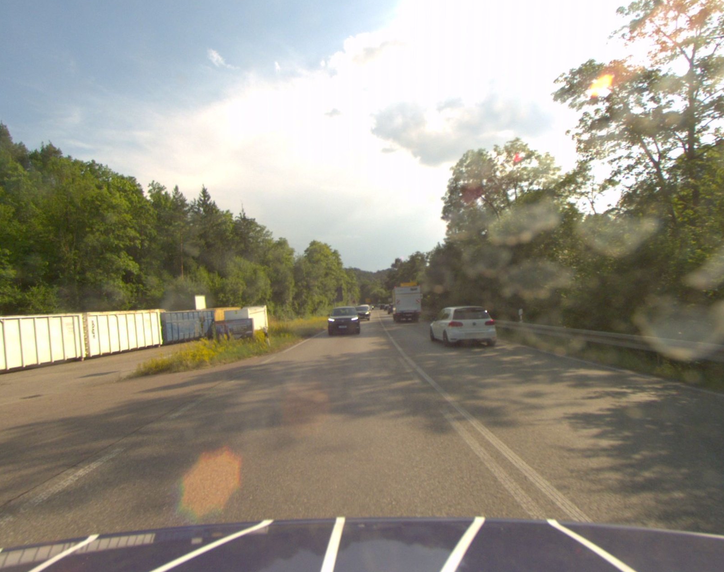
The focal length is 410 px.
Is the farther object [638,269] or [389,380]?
[638,269]

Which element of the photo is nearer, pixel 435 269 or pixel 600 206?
pixel 600 206

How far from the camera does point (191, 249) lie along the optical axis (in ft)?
165

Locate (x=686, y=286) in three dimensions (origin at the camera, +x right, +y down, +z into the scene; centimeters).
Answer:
(883, 4, 1179)

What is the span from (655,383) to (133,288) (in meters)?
46.6

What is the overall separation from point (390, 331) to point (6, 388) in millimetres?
18429

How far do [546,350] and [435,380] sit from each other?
625cm

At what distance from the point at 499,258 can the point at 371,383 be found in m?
14.7

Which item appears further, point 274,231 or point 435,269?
point 274,231

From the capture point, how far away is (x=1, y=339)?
1686 centimetres

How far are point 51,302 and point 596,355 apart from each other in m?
42.3

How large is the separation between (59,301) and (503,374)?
43138mm

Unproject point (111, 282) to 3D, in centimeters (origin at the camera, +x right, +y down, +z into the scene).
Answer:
(-2639, -32, 4178)

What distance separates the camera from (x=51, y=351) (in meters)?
19.2

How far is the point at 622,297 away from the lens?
13.1 meters

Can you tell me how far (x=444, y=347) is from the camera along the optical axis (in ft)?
50.7

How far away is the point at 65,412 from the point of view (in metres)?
8.27

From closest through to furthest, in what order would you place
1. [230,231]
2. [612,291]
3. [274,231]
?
[612,291] → [230,231] → [274,231]

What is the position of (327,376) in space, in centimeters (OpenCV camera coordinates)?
(-87, 220, 977)

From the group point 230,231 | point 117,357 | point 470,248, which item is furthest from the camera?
point 230,231

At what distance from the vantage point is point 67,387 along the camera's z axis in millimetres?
13562

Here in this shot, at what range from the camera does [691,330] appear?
11961 millimetres

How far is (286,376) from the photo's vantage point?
10034 mm
